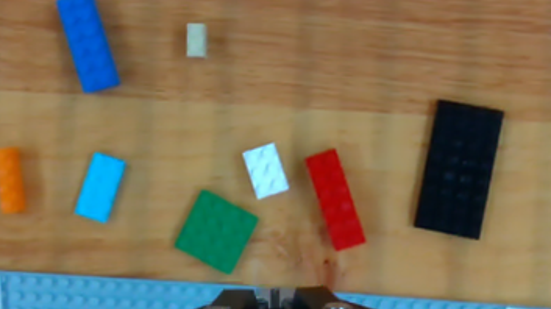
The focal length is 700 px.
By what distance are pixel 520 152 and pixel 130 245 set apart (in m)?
0.199

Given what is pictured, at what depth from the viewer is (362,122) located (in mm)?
348

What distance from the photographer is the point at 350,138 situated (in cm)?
34.9

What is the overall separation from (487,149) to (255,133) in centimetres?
11.3

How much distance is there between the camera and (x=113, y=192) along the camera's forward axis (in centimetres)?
35.4

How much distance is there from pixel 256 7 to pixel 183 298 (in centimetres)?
15.0

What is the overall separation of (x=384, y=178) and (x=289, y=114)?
5.7 cm

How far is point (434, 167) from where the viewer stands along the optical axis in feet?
1.126

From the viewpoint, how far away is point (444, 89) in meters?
0.345

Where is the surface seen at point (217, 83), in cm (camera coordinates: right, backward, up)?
(-2.9, -35.2, 3.6)

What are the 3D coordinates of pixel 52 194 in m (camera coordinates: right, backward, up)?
(-0.113, -0.360, -0.020)

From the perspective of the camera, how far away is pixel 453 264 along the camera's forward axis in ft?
1.146

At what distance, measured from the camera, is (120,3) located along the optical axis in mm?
353

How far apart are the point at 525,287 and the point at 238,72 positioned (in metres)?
0.176

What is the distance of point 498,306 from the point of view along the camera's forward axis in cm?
34.8

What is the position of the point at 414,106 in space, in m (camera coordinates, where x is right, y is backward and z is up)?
(0.069, -0.346, 0.023)

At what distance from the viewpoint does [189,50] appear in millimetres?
342

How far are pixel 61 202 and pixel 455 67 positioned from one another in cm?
20.8
